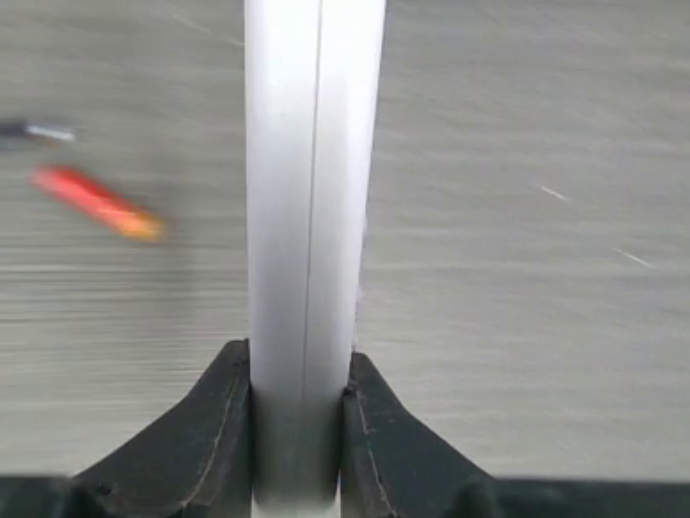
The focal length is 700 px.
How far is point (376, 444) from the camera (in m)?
0.092
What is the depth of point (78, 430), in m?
0.270
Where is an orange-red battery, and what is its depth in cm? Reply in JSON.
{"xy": [66, 181], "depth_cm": 25.8}
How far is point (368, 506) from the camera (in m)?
0.068
